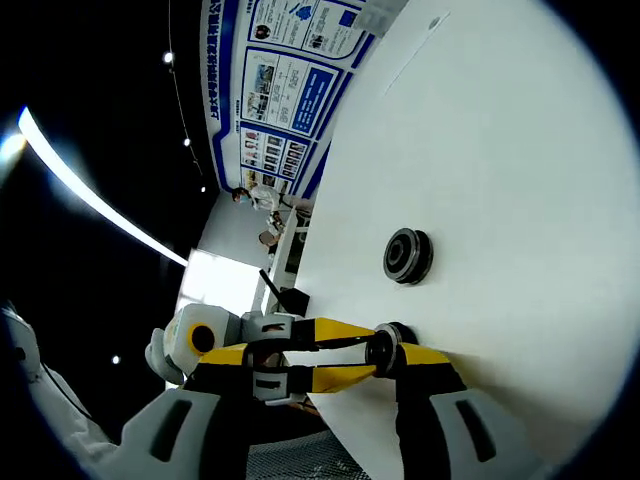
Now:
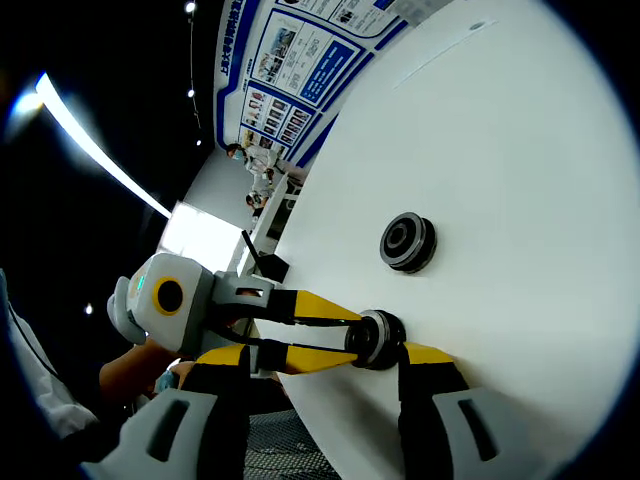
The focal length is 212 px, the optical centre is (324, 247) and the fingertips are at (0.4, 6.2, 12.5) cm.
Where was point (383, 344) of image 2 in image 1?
[396, 352]
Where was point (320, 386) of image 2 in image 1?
[350, 402]
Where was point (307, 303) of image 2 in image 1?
[324, 328]
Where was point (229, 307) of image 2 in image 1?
[258, 344]
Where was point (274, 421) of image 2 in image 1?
[311, 442]
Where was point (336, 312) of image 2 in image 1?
[351, 331]
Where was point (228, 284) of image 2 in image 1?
[254, 324]
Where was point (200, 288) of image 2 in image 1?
[229, 330]
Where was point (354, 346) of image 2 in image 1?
[373, 359]
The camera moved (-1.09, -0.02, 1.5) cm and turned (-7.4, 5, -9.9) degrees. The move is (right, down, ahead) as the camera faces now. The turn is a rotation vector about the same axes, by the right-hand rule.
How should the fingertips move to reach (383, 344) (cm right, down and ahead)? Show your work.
Match in image 1: (396, 352)
Lens distortion: significant, but it mostly cancels in the depth
With the camera's turn undone = (396, 352) rotated by (7.4, -5, 9.9) degrees = (357, 326)
Parallax in x = 357 - 383 = -26 px
Pixels from centre = 357 - 324 = 33 px
Depth = (focal length · move right - pixels from centre · move ahead) / parallax = (212 · (-1.09) - 33 · 1.5) / (-26) = (-231.08 - 49.5) / (-26) = -280.58 / (-26) = 10.8 cm
Right of the camera ≈ 3.4 cm
Down from the camera ≈ 5.5 cm
Offset = (right, down, depth) - fingertips = (3.4, 5.5, 10.8) - (0.4, 6.2, 12.5) = (3.0, -0.7, -1.7) cm
Would closing now pinch that exact spot? maybe
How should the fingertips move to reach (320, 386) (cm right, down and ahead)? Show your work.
Match in image 1: (350, 402)
Lens distortion: too large to triangulate
Depth ≈ 17.3 cm
Right of the camera ≈ -0.4 cm
Down from the camera ≈ 13.4 cm
Offset = (right, down, depth) - fingertips = (-0.4, 13.4, 17.3) - (0.4, 6.2, 12.5) = (-0.8, 7.2, 4.8) cm
Would closing now pinch that exact spot? no
